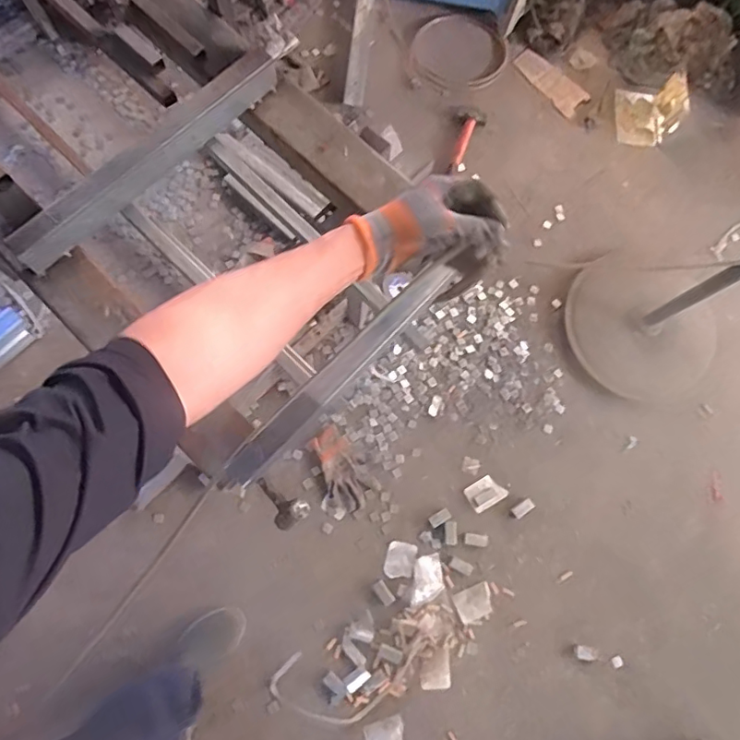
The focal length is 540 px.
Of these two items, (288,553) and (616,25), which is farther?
(616,25)

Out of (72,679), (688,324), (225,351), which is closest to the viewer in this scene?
(225,351)

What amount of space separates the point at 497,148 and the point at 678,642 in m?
1.562

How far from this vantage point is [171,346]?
38.7 cm

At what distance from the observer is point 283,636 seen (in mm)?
1339

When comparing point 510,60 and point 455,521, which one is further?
point 510,60

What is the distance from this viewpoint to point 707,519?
4.951 ft

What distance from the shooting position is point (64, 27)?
169.1cm

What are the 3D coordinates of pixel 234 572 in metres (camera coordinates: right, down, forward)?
(-0.348, 0.520, 1.365)

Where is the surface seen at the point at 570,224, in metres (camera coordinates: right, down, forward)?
(0.632, -0.459, 1.734)

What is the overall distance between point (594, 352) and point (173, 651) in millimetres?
1383

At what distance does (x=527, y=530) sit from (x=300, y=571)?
2.022 feet

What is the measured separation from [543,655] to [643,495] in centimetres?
50.9

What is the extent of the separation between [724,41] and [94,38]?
7.048ft

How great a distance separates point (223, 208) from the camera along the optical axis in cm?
166.4

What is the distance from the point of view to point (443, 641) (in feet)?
4.468

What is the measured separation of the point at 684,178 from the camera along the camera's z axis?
185.3 cm

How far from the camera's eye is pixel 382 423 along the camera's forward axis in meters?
1.486

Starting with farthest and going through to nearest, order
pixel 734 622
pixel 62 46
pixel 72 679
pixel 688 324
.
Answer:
pixel 62 46 > pixel 688 324 > pixel 734 622 > pixel 72 679

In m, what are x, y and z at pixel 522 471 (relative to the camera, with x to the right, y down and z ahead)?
(0.418, 0.281, 1.501)

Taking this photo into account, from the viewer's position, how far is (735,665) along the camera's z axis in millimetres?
1422

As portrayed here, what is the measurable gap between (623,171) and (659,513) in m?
1.083
